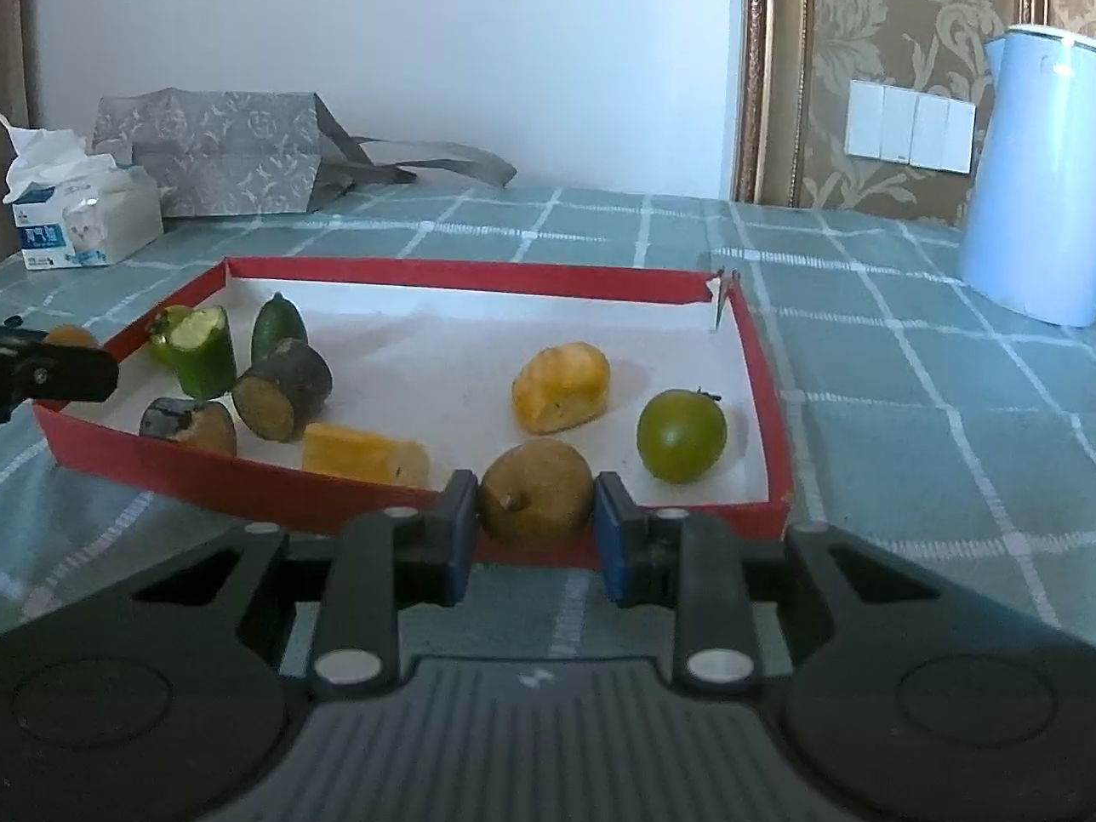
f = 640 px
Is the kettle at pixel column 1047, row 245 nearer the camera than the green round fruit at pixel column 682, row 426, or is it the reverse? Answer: The green round fruit.
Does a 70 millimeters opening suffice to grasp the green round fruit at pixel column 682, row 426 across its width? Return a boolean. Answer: True
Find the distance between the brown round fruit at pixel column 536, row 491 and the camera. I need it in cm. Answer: Approximately 13.6 centimeters.
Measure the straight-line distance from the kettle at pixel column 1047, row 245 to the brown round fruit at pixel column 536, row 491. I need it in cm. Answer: Approximately 47.8 centimeters.
